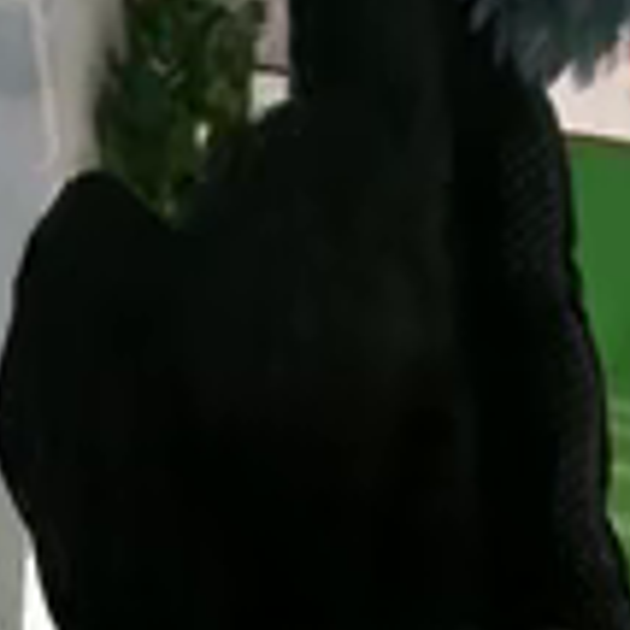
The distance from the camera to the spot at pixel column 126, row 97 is 310.7 centimetres.
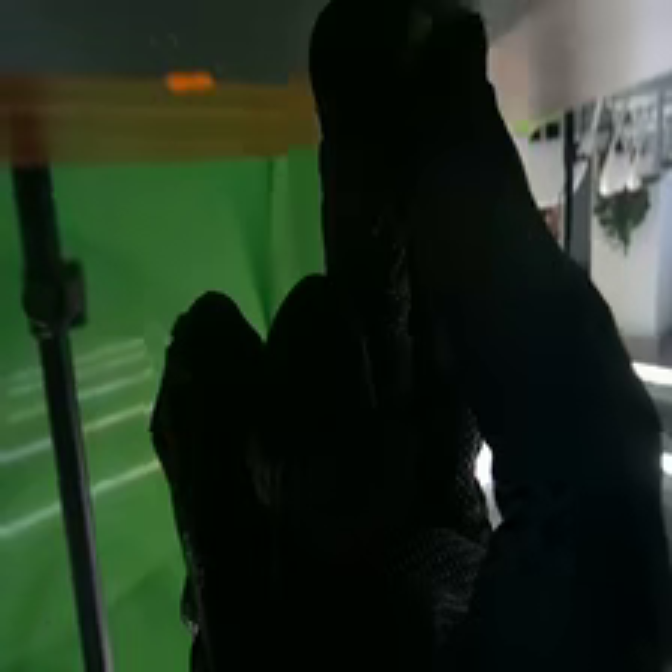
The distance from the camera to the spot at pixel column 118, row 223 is 101.1 centimetres.
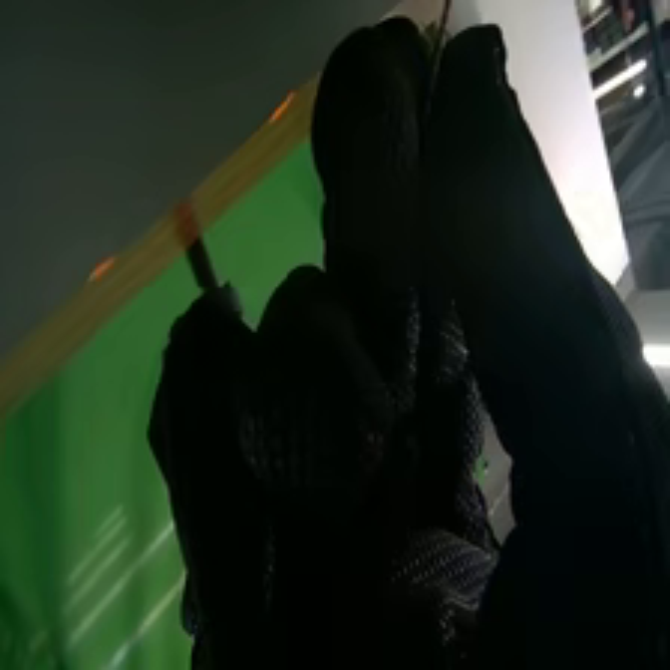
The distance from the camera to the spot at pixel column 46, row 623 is 112.9 centimetres.
